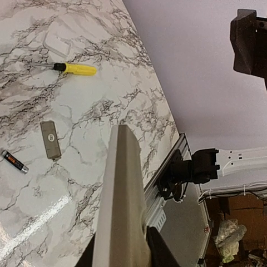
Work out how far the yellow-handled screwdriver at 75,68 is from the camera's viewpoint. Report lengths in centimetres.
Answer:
It's about 31.3 centimetres away.
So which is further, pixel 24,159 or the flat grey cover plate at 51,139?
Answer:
My answer is the flat grey cover plate at 51,139.
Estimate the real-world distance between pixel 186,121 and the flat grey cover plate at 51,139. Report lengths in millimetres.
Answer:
approx 554 millimetres
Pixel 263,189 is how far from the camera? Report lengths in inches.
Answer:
About 24.2 inches.
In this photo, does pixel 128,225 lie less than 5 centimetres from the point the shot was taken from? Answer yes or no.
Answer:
No
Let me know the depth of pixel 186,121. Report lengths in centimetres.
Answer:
It's roughly 70.6 centimetres from the lens.
